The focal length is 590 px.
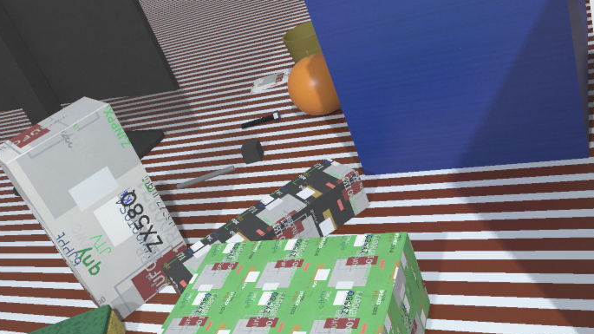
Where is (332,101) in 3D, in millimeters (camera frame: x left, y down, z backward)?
(-43, -80, -724)

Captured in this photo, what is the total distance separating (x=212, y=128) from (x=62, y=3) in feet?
0.860

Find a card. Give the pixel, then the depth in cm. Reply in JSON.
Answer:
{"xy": [270, 81], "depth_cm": 93.2}

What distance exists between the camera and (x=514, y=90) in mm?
496

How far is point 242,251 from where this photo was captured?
0.445 metres

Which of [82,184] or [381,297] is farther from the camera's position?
[82,184]

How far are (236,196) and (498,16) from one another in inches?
13.02

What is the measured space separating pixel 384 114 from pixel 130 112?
630 mm

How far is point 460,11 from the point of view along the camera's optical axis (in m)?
0.474

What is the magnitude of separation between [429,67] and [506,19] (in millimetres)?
73

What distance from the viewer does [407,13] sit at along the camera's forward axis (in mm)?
490

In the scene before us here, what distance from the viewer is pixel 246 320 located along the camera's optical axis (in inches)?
14.87

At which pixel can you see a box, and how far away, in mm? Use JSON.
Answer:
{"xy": [94, 203], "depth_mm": 498}

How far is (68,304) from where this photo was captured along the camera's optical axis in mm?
590

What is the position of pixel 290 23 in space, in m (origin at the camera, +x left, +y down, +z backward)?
(0.014, -0.284, -1.174)

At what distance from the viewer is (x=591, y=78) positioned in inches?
24.13

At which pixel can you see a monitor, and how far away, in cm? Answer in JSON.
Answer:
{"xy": [27, 25], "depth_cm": 76.1}

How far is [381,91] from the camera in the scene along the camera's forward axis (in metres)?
0.541
